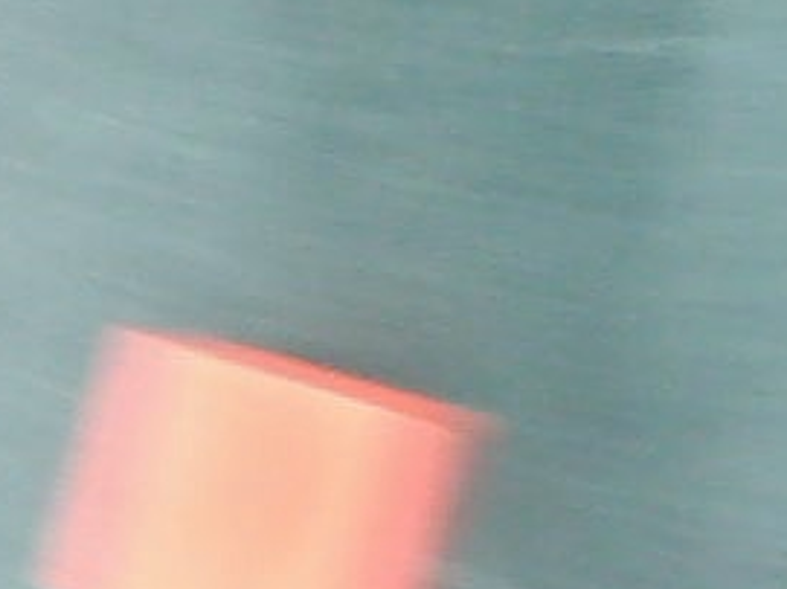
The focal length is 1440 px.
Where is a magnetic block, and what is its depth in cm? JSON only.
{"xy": [259, 503], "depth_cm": 16.9}
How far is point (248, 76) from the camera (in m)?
0.20
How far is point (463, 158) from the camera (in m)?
0.20
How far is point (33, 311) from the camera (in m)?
0.21
